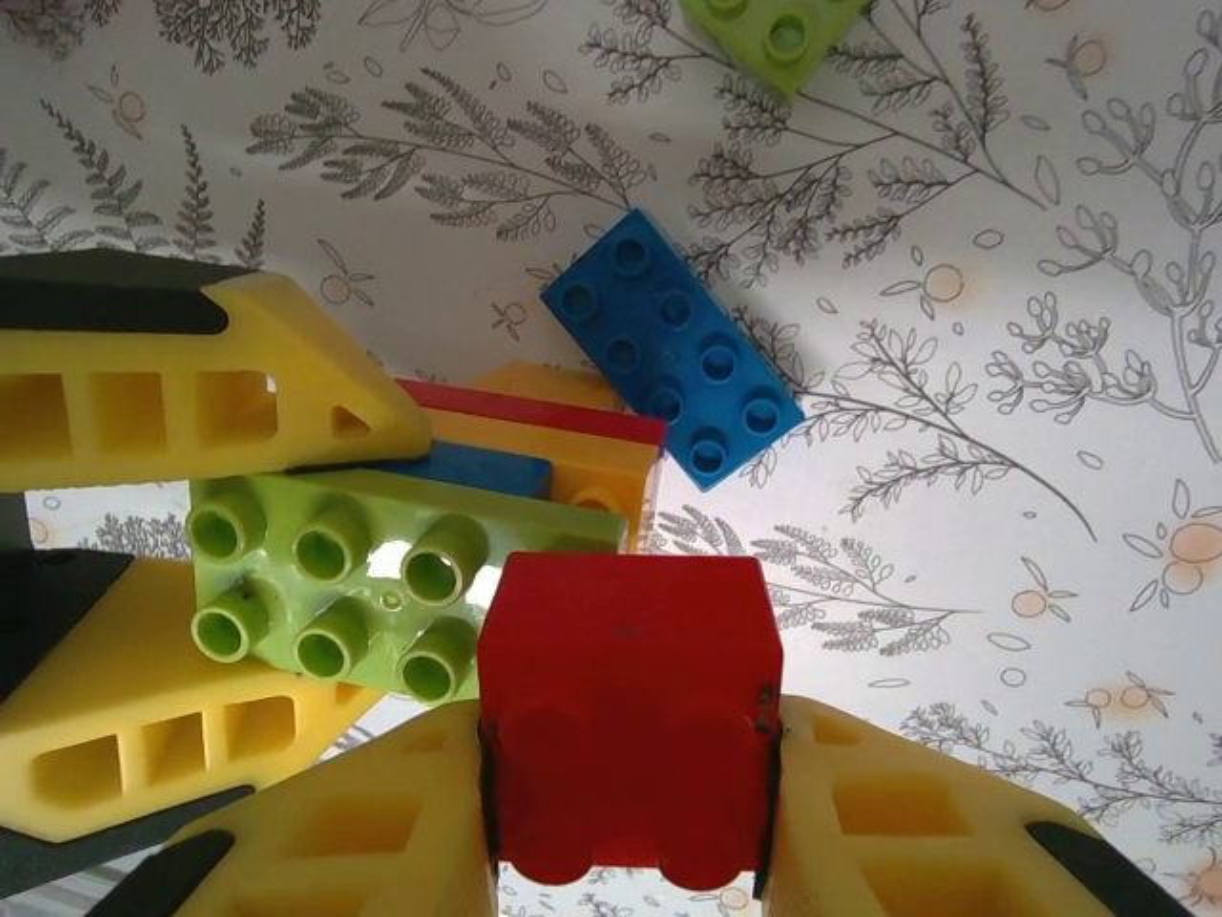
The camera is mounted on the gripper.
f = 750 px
Which would survive longer if the image were gradually cropped from the left: the blue brick near (x=631, y=300) or the small green brick near (x=358, y=574)?
the blue brick
Suppose the left side of the image were blacked out. Would the small green brick near (x=358, y=574) be hidden?
yes
